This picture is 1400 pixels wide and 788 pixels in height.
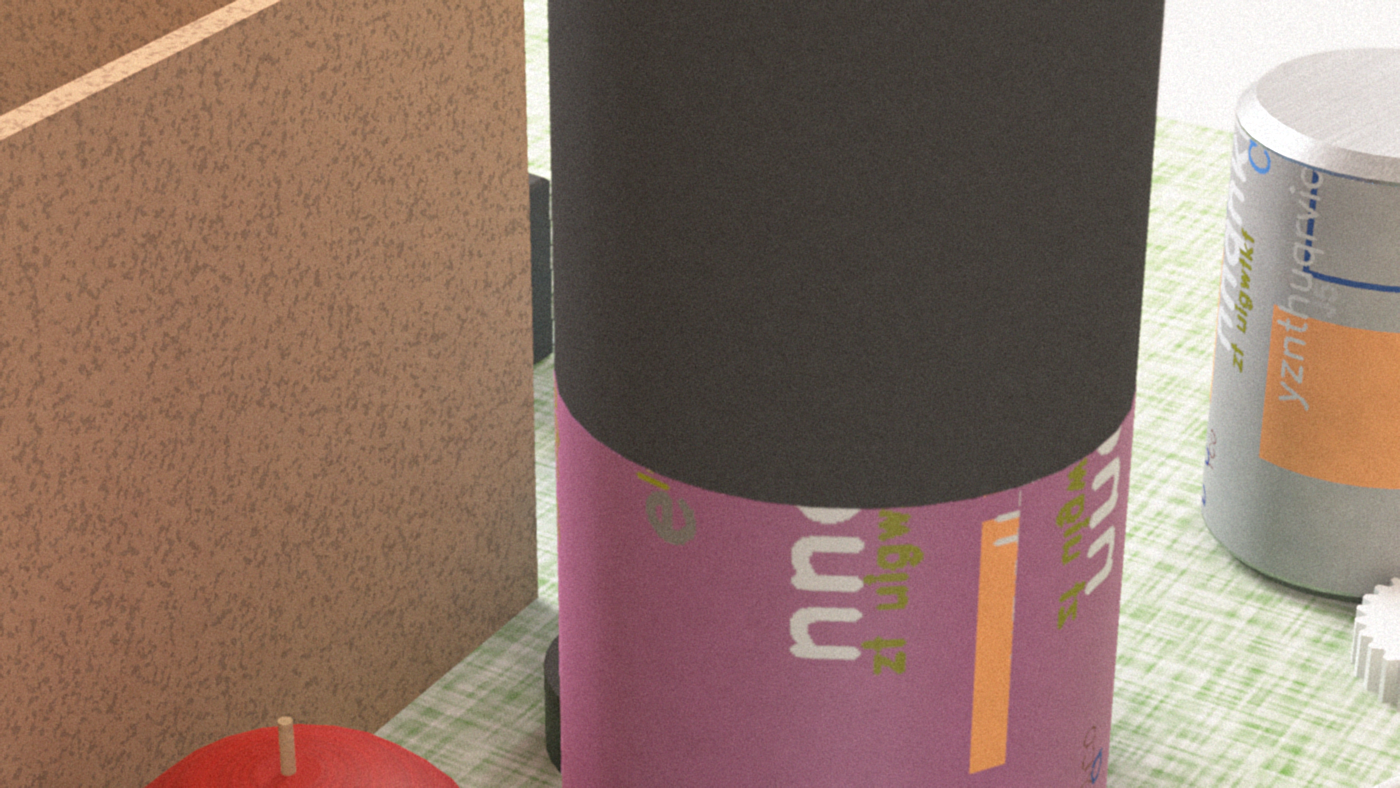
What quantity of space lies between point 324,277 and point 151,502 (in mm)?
60

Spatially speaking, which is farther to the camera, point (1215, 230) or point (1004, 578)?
point (1215, 230)

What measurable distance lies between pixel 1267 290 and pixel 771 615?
0.903 ft

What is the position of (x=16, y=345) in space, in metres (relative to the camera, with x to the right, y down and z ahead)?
(-0.116, -0.008, 0.527)

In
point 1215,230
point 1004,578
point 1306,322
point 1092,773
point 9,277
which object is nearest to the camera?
point 1004,578

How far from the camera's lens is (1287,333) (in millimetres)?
686

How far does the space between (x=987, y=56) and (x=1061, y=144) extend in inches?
0.77

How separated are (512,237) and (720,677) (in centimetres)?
22.9

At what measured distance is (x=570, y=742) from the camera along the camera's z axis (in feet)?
1.60

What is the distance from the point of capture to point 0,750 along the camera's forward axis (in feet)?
1.80

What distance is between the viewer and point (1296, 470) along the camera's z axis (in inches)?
27.47

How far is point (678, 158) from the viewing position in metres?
0.42

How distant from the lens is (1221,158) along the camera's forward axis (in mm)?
940

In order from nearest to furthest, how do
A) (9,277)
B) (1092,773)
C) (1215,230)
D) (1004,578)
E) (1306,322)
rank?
1. (1004,578)
2. (1092,773)
3. (9,277)
4. (1306,322)
5. (1215,230)

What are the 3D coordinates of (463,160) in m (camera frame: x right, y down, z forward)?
(-0.049, -0.048, 0.639)

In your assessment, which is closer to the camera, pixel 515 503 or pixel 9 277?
pixel 9 277

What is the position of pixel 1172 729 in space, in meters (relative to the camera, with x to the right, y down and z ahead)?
(0.101, 0.072, 0.664)

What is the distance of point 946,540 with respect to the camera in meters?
0.44

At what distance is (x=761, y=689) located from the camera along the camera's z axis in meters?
0.45

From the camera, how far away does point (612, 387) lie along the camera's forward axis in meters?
0.44

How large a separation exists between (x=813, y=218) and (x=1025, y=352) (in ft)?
0.12

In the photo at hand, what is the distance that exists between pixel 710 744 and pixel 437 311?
0.678 feet

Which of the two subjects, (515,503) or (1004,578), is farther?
(515,503)
